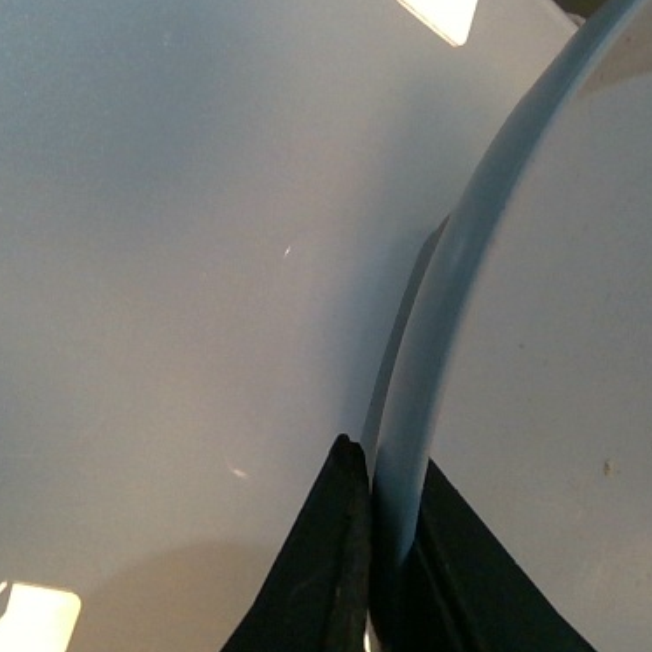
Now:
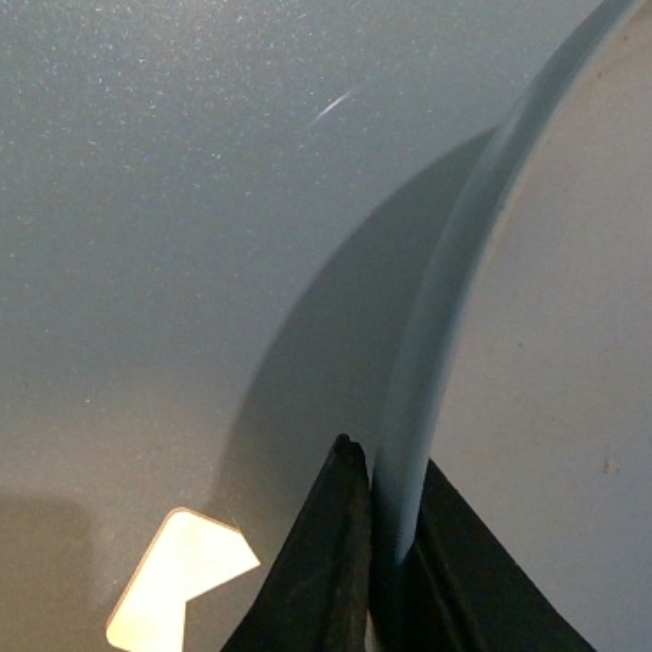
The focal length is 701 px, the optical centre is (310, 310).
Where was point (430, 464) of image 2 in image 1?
on the gripper
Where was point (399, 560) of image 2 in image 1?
on the gripper
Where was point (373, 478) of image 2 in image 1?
on the gripper
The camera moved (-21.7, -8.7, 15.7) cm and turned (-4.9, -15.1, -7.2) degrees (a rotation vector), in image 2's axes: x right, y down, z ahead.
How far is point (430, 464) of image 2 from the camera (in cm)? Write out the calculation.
In image 1: it moves with the camera, so can't triangulate
Depth by eye ≈ 8.6 cm
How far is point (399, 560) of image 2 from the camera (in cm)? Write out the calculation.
In image 1: it moves with the camera, so can't triangulate
Depth by eye ≈ 7.9 cm
